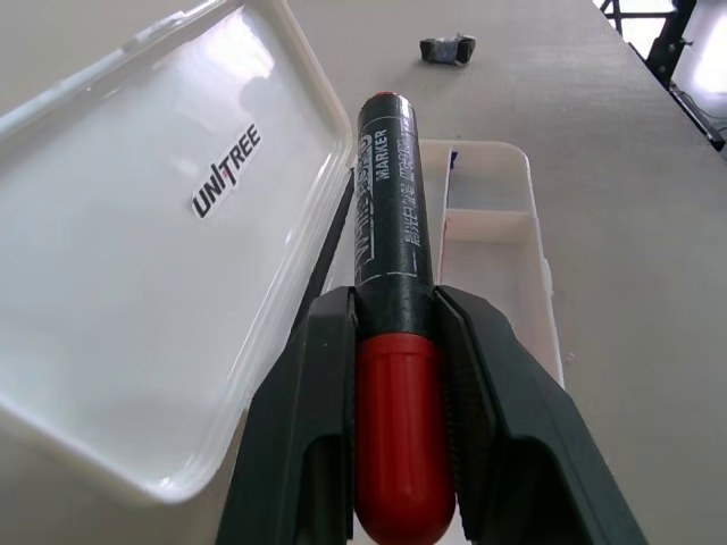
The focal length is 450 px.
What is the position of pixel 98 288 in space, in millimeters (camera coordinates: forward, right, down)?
(105, -63, 4)

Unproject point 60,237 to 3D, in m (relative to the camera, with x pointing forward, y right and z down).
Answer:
(0.100, -0.068, -0.008)

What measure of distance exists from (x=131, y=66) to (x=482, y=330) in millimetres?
117

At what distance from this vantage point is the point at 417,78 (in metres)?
0.358

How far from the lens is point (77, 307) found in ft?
0.328

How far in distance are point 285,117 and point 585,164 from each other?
17.6 centimetres

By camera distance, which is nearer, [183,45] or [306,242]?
[183,45]

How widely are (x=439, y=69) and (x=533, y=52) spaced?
0.092 metres

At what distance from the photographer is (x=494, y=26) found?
17.63 inches

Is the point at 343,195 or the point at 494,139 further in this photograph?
the point at 494,139

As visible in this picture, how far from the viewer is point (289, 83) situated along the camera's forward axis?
0.647 ft

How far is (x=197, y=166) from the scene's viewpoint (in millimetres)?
140

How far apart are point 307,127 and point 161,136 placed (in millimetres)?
82

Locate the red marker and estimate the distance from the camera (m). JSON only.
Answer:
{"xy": [391, 249], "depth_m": 0.102}

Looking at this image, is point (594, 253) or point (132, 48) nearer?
point (132, 48)

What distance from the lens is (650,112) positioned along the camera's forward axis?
0.974ft

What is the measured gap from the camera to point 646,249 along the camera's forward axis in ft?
0.667

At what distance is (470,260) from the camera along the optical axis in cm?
19.6
